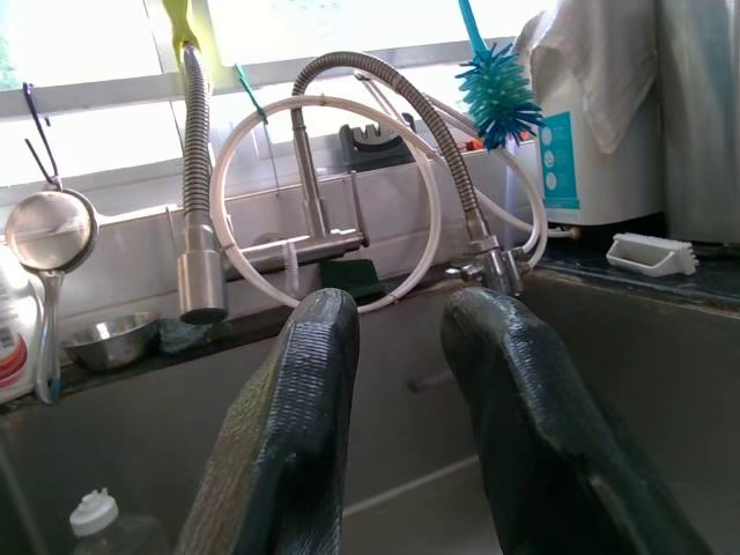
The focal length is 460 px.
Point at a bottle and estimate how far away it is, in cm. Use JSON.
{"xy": [106, 532], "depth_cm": 33.3}
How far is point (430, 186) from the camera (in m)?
0.531
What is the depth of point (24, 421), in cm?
39.1
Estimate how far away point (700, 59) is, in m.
0.383
